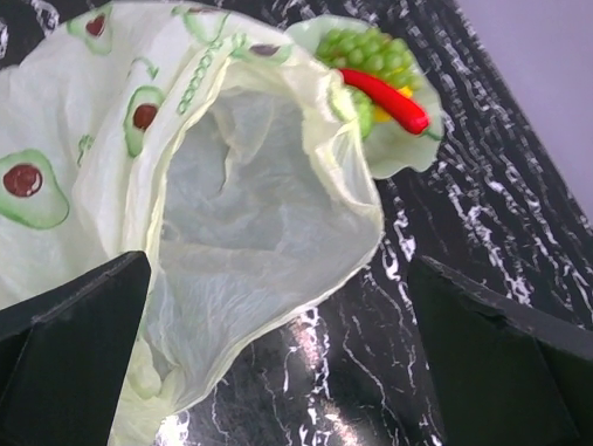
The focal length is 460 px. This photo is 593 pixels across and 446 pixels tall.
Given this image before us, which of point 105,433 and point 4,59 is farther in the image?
point 4,59

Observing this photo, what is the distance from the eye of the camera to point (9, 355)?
0.07 metres

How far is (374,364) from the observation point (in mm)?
473

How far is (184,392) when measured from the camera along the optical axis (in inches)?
11.68

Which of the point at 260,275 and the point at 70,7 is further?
the point at 70,7

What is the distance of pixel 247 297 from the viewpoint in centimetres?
33.6

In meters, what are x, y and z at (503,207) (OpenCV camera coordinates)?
(0.301, -0.022, 0.669)

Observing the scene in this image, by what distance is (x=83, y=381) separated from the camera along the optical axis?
3.98 inches

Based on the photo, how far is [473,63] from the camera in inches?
30.99

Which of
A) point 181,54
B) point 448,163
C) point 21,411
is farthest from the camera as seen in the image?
point 448,163

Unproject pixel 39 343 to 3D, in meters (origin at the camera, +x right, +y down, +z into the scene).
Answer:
(-0.046, 0.022, 0.081)

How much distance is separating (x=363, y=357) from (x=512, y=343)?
400 millimetres

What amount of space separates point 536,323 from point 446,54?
76.2 cm

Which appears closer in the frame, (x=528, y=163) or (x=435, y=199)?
(x=435, y=199)

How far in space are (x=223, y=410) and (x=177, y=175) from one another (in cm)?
22.2

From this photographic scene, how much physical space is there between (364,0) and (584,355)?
74.6cm

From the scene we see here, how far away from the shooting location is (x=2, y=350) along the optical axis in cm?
7.0

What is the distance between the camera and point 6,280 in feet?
0.98

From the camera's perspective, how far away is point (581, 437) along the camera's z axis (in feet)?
0.21

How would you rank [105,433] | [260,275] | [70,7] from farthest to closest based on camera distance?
[70,7] → [260,275] → [105,433]

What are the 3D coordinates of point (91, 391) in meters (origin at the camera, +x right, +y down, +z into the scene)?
(-0.048, 0.039, 0.106)

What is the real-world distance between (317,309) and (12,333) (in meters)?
0.40

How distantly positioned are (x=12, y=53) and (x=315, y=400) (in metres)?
0.44
